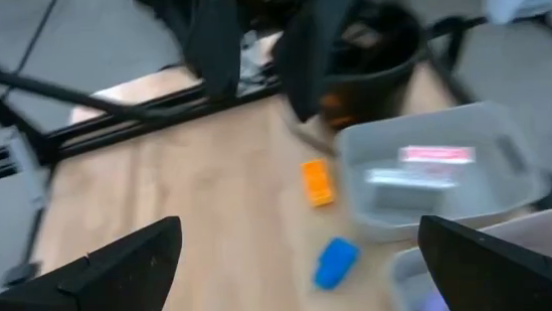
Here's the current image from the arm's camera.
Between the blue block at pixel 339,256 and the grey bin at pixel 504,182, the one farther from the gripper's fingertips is the grey bin.
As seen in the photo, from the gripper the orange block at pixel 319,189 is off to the right.
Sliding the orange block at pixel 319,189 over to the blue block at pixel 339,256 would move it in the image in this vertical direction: down.
